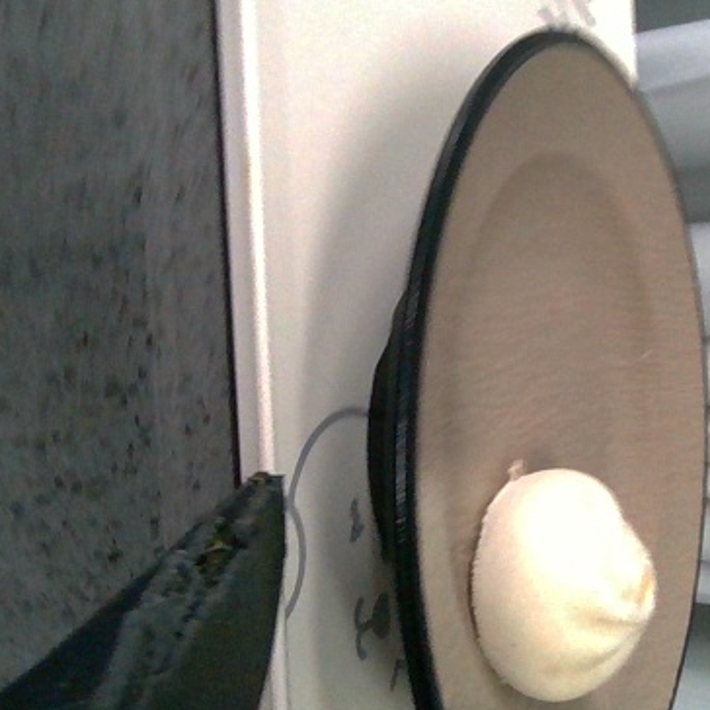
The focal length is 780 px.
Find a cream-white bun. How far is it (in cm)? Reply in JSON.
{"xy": [560, 566], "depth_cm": 18.8}
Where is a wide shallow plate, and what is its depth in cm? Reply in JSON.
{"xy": [543, 348], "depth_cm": 24.5}
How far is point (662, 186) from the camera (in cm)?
28.7
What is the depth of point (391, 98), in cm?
22.7
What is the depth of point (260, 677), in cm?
8.8
